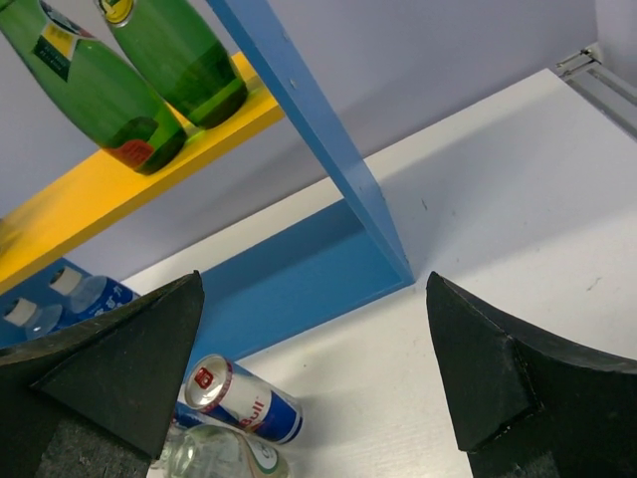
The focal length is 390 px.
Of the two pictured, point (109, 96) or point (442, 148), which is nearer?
point (109, 96)

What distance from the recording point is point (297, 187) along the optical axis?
0.722m

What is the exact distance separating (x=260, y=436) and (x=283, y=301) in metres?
0.193

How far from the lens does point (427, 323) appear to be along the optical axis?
435 mm

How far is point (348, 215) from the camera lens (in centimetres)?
59.6

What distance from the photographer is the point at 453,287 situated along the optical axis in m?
0.127

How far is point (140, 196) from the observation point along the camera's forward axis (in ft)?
1.130

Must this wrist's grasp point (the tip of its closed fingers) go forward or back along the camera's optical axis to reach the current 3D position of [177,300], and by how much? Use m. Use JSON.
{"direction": "back", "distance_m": 0.023}

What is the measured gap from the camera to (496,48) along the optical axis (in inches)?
22.82

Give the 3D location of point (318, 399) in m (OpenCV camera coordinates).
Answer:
(-0.009, 0.185, 0.444)

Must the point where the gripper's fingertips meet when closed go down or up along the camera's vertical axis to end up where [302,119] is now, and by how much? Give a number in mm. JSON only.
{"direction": "up", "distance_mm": 111}

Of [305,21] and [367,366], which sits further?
[305,21]

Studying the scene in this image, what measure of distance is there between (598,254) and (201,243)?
2.138 ft

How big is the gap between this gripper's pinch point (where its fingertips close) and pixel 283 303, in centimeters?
41.4

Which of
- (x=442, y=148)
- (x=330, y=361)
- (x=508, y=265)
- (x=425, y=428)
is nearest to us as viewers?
(x=425, y=428)

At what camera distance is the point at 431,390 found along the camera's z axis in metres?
0.388

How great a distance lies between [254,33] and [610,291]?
15.05 inches

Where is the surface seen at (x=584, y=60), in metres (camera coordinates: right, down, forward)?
(0.391, -0.267, 0.586)

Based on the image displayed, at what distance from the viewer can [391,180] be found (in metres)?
0.610

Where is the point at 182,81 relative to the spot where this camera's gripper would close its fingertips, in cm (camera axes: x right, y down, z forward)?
(-10.9, -14.2, 16.0)

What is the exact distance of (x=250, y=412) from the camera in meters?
0.373

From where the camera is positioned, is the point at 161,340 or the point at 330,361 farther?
the point at 330,361

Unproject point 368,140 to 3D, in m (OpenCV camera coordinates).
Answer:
(0.072, -0.164, 0.671)

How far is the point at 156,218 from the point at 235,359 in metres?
0.355

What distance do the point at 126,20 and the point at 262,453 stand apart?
0.382 metres

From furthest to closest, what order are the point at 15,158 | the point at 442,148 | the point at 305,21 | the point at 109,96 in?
the point at 15,158
the point at 442,148
the point at 305,21
the point at 109,96
